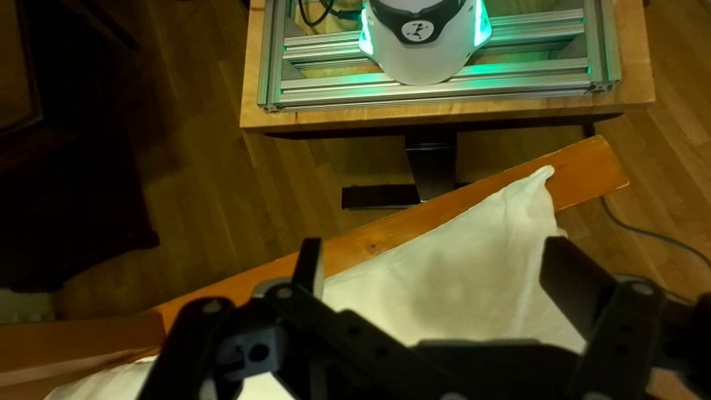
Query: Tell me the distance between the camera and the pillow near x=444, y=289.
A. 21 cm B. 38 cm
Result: B. 38 cm
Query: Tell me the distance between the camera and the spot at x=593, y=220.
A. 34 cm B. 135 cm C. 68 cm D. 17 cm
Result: B. 135 cm
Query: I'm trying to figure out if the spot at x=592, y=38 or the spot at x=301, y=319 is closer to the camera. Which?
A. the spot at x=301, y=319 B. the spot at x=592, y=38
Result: A. the spot at x=301, y=319
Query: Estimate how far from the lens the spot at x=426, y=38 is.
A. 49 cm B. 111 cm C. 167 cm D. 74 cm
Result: A. 49 cm
